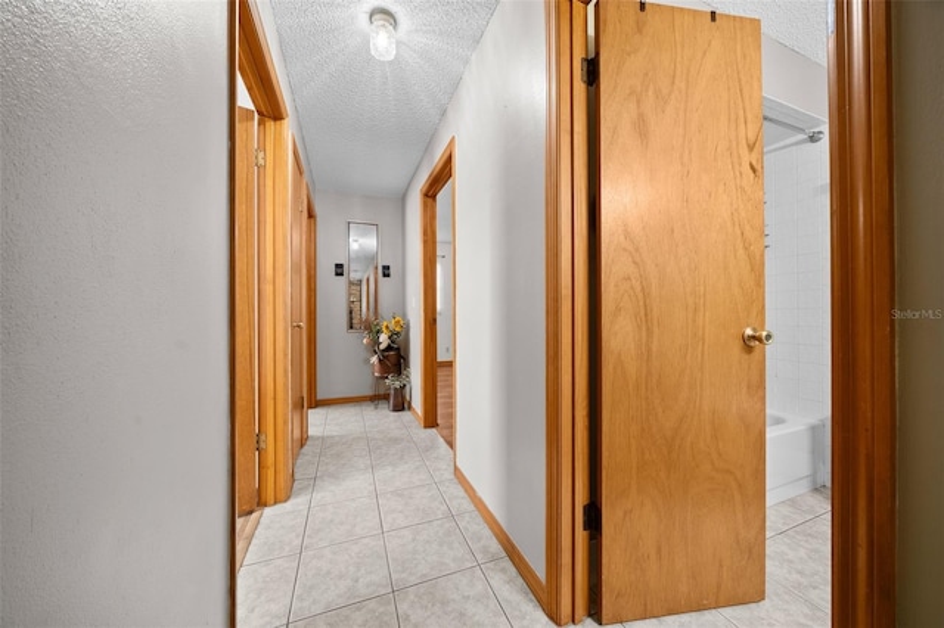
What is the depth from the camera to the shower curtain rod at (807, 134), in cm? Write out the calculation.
Edges: (764, 120), (824, 136)
Real span across the line of sight ≈ 38.4 cm
Span in pixels = √((824 − 764)² + (136 − 120)²) = 62 px
Focal length ≈ 370 px
Distance from the camera = focal length × real span ÷ span in pixels = 370 × 38.4 ÷ 62 = 229.2 cm
